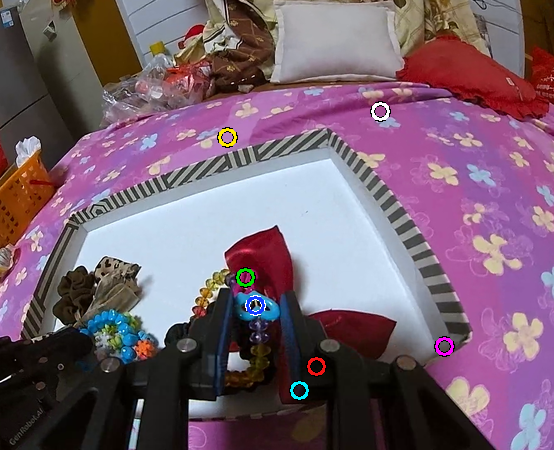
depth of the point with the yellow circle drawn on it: 32.7 cm
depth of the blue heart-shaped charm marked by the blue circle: 11.8 cm
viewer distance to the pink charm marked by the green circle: 13.4 cm
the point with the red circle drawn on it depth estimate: 7.0 cm
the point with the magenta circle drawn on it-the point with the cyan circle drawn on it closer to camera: the point with the cyan circle drawn on it
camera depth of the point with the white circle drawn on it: 34.3 cm
